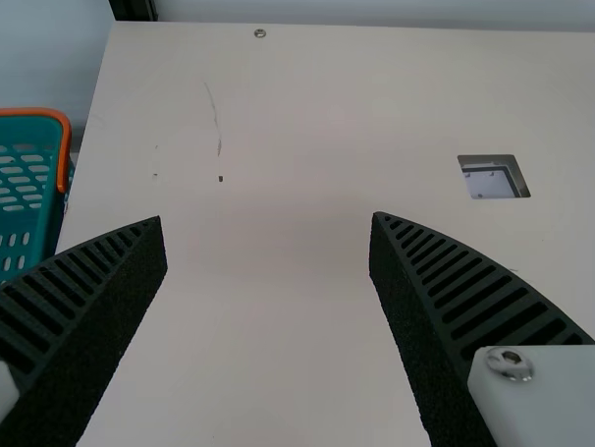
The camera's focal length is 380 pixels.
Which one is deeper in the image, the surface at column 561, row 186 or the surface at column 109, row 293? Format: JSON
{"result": "surface at column 561, row 186"}
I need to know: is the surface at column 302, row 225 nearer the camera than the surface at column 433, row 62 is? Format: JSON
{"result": true}
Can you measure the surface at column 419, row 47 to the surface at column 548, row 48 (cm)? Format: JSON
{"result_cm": 16.6}
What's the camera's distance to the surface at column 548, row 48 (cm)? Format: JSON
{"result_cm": 46.3}
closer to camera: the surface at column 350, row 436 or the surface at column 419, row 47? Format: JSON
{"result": "surface at column 350, row 436"}
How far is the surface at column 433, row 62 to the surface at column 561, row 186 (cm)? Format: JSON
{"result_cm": 18.8}
